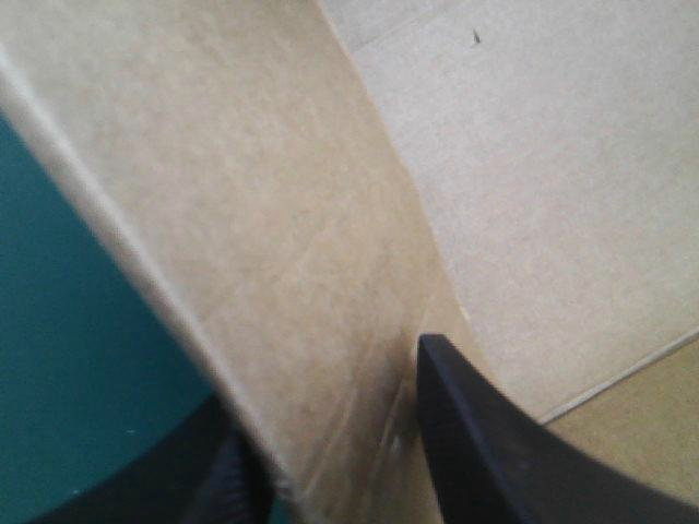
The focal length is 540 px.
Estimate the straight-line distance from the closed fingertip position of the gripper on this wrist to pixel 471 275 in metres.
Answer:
0.074

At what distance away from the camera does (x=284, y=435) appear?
0.078 meters

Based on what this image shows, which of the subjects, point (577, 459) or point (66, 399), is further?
point (66, 399)

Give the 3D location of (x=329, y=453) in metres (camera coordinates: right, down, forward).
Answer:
(-0.003, 0.035, 0.087)

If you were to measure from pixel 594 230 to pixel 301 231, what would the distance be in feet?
0.402

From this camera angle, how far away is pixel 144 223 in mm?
67

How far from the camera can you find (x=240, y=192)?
8.7 cm

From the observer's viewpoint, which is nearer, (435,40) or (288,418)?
(288,418)

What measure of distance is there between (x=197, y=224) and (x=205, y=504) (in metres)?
0.035

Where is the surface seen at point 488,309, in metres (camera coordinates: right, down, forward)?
(0.049, 0.025, 0.184)

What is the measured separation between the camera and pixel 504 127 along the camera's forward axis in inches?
6.69

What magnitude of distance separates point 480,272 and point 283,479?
0.118m

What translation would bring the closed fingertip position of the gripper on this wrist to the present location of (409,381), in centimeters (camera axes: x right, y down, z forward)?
(1.3, 0.2, 0.2)

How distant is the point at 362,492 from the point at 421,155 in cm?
10.4

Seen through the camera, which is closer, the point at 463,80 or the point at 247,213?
the point at 247,213

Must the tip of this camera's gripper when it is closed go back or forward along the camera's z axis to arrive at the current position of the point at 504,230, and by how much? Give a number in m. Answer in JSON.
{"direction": "forward", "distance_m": 0.058}

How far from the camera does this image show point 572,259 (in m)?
0.183

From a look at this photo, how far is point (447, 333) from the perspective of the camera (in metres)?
0.158

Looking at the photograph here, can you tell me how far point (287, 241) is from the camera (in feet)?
0.310

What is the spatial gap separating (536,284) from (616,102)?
0.208 ft

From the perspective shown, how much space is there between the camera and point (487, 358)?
0.616ft

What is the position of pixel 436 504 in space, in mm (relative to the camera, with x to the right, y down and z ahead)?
(20, 59, 120)

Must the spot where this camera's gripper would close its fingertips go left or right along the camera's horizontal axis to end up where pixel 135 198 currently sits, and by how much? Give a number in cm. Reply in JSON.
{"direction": "left", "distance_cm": 2.7}

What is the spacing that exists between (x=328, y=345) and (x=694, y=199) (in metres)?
0.151

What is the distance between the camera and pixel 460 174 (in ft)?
0.563
